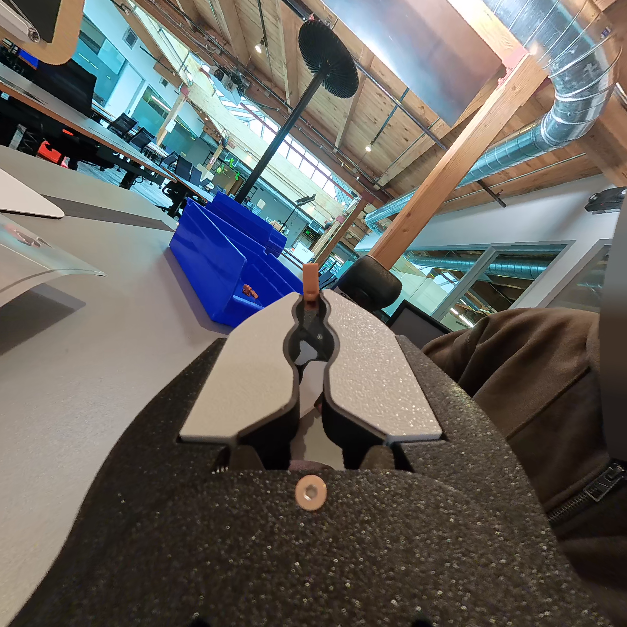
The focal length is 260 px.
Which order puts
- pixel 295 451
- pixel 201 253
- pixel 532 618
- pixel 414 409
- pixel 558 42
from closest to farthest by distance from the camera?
pixel 532 618 < pixel 414 409 < pixel 295 451 < pixel 201 253 < pixel 558 42

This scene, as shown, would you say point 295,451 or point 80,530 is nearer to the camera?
point 80,530

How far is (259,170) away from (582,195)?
113.00 inches

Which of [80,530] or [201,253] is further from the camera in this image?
[201,253]

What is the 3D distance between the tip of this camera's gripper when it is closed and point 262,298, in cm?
48.0

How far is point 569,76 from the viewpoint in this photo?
142.8 centimetres

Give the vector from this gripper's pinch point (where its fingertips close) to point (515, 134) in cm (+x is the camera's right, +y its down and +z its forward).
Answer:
(157.0, -138.0, 189.7)

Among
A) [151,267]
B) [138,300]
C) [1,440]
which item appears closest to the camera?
[1,440]

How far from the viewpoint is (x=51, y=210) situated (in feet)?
1.094

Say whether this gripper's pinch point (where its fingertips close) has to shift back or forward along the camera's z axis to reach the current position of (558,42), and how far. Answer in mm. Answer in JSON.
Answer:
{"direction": "forward", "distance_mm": 1208}

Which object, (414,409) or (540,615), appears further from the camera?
(414,409)

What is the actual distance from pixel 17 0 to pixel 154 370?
0.431 m

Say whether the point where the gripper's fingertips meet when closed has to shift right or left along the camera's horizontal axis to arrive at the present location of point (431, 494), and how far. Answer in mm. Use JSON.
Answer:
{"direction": "right", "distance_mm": 23}

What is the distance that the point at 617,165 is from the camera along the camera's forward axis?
1.919m

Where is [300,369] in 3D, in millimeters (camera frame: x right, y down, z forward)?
(-12, 52, 245)

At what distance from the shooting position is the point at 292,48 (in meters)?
3.956

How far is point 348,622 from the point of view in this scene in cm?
3.6

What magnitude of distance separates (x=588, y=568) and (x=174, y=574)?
32.4 cm

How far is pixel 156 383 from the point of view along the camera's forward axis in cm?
21.4

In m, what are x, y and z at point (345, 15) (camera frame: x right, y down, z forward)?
(0.215, -2.013, 1.777)

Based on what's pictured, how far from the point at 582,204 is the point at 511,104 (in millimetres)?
1293

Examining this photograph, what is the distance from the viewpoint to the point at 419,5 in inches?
70.02

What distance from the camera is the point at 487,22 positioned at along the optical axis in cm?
169.6

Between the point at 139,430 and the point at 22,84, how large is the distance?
8.523ft

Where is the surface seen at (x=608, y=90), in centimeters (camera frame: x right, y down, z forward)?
(161.7, -122.2, 144.0)

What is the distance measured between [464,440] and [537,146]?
2725mm

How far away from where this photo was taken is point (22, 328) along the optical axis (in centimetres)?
17.8
